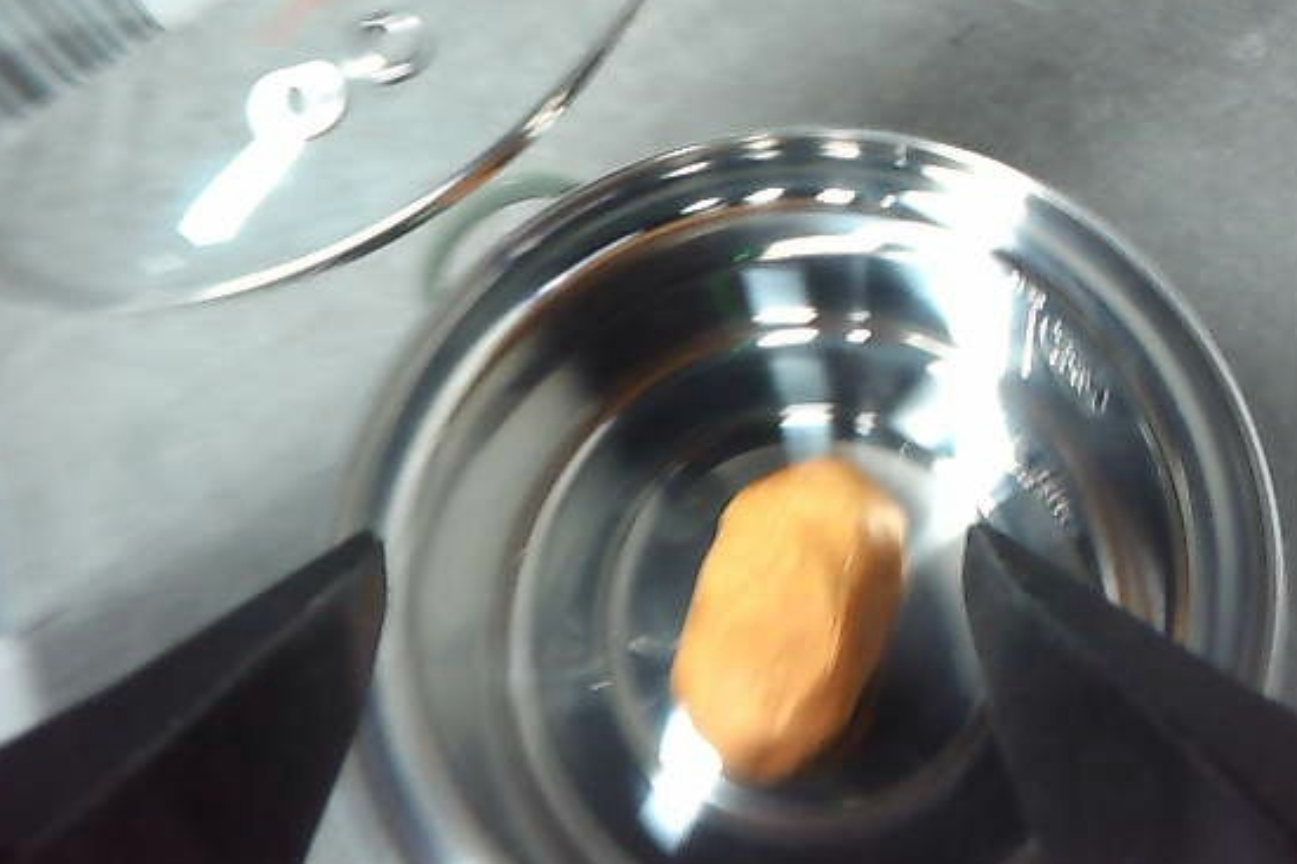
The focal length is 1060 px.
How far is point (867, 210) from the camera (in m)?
0.314
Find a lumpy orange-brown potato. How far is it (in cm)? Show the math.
Position in the image: (803, 570)
Endpoints: (735, 778), (841, 460)
Size in the image = √((841 - 735)² + (778 - 460)²) = 335 px
True size ≈ 9.1 cm
Depth = focal length × true size / size in the image = 1060 × 9.1 / 335 = 28.8 cm
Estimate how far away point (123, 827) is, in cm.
7.4
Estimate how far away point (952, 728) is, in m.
0.319
